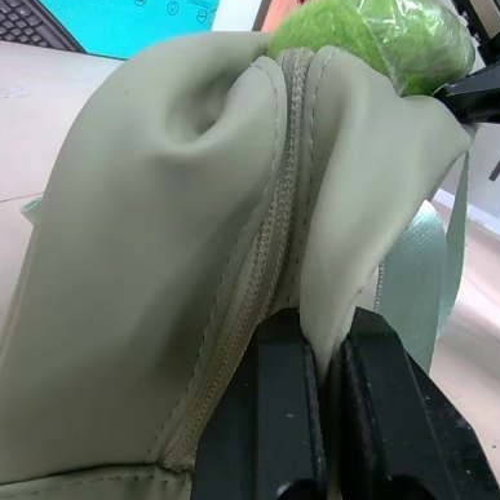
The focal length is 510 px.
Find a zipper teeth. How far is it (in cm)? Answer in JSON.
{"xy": [264, 278], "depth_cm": 9.3}
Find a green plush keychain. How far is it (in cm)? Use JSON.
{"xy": [399, 30], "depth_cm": 10.8}
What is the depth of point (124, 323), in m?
0.087
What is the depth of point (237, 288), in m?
0.094
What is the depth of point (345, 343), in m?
0.075
